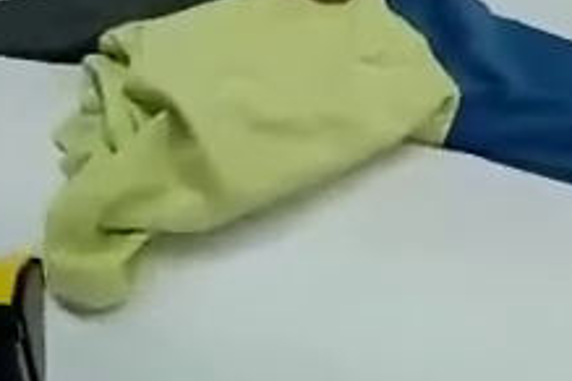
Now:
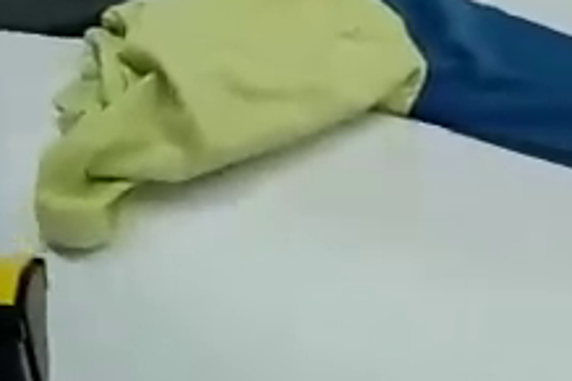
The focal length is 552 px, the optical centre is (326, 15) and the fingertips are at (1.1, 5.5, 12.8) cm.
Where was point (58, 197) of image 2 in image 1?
[71, 255]
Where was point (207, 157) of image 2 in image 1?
[228, 203]
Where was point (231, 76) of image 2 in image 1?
[246, 109]
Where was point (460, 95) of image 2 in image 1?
[492, 120]
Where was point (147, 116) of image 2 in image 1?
[161, 159]
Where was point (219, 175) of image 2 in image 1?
[243, 221]
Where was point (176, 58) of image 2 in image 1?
[185, 89]
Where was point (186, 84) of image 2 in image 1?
[198, 117]
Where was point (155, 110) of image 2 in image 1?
[169, 152]
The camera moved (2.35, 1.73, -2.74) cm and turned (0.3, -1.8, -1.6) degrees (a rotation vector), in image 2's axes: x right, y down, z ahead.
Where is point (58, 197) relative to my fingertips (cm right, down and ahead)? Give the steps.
Match in image 1: (71, 255)
Lens distortion: too large to triangulate
Depth: about 27.7 cm
Right of the camera: about -15.3 cm
Down from the camera: about 10.4 cm
From the fingertips = (right, down, depth) - fingertips = (-15.3, 10.4, 27.7) - (1.1, 5.5, 12.8) = (-16.4, 4.9, 14.9) cm
Is that point where the fingertips would close? no
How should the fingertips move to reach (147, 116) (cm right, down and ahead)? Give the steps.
Match in image 1: (161, 159)
Lens distortion: too large to triangulate
Depth: about 31.8 cm
Right of the camera: about -10.8 cm
Down from the camera: about 6.1 cm
From the fingertips = (right, down, depth) - fingertips = (-10.8, 6.1, 31.8) - (1.1, 5.5, 12.8) = (-11.9, 0.6, 19.0) cm
Is that point where the fingertips would close? no
